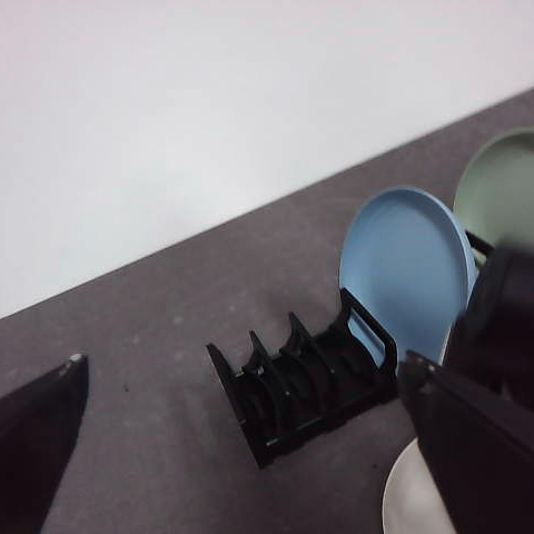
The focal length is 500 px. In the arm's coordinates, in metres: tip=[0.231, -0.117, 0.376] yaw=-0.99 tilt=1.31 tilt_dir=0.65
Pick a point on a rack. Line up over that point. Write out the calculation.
Rack: at (298, 384)
Where the gripper would land: below the image
Error right in the image ≈ -0.028 m
Error up in the image ≈ 0.290 m
Image right, in the arm's axes = (cos(yaw), sin(yaw)) = (cos(-0.99), sin(-0.99)) = (0.549, -0.836)
Image up, in the arm's axes = (-sin(yaw), cos(yaw)) = (0.836, 0.549)
Move = error right × image right + error up × image up = -0.028 × (0.549, -0.836) + 0.290 × (0.836, 0.549) = (0.227, 0.183) m
Goal = tip + move = (0.231, -0.117) + (0.227, 0.183) = (0.458, 0.066) m
Distance to move = √(0.227² + 0.183²) = 0.292 m
Lined up before the move (within 0.02 m)? 0.292 ≥ 0.02, so no
